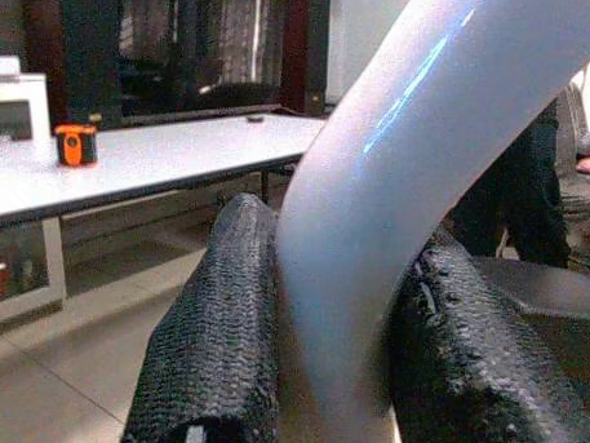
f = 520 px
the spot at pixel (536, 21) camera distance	0.06 m
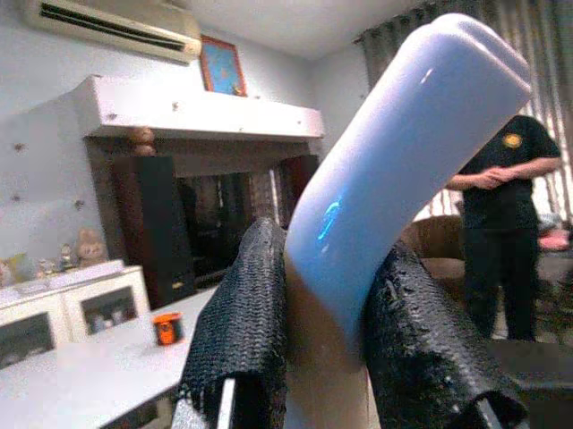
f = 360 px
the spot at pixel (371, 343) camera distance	0.07 m
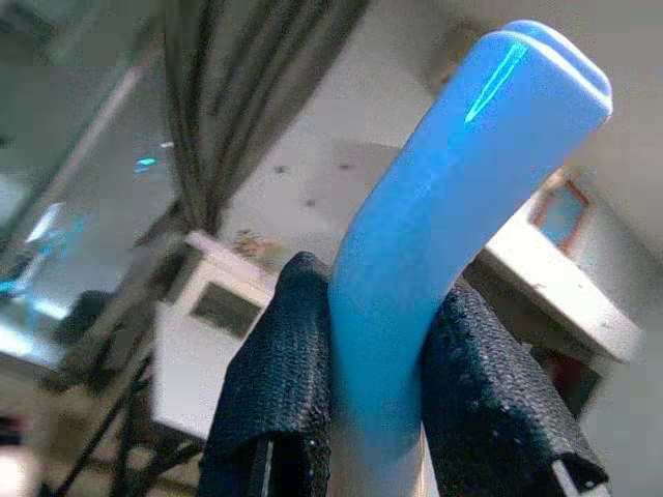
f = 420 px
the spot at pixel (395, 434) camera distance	0.08 m
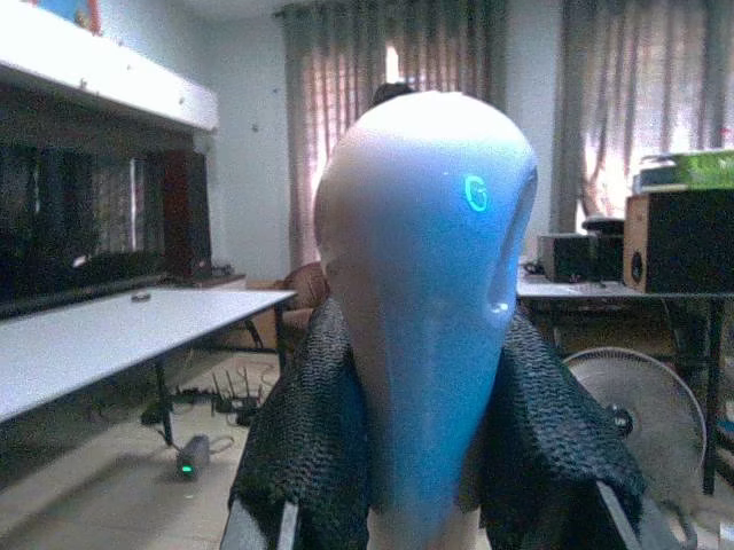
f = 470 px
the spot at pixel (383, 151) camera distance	0.06 m
